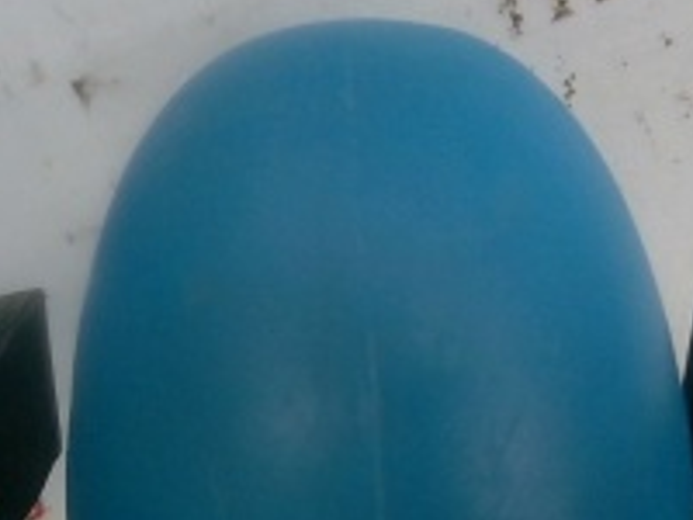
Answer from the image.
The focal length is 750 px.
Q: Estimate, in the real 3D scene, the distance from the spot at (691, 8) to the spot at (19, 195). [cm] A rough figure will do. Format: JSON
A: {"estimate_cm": 19}
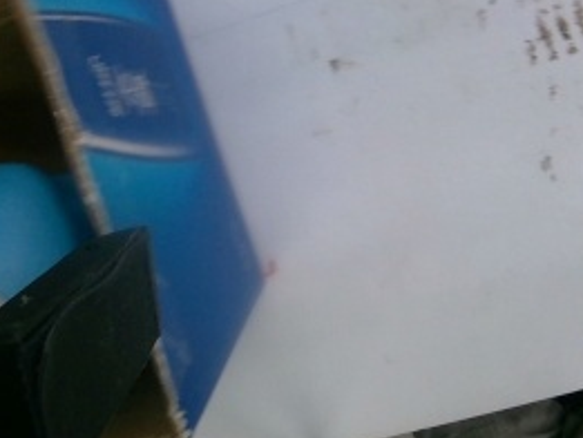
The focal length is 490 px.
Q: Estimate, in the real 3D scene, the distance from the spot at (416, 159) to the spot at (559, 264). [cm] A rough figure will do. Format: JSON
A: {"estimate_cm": 12}
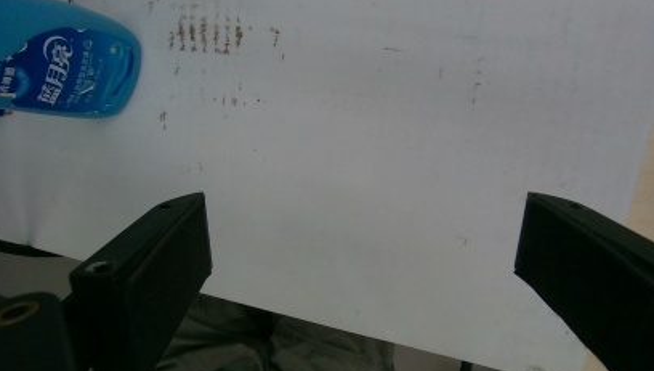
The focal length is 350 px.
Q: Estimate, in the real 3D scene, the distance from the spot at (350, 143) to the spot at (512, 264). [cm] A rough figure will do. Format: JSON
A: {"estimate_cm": 16}
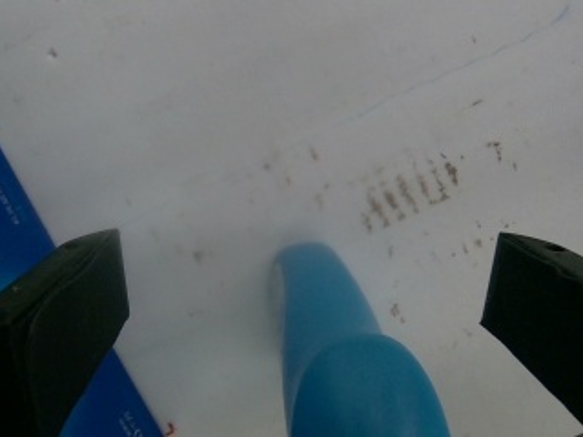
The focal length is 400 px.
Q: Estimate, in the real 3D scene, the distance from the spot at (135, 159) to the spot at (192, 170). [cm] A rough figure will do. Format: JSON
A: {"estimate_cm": 4}
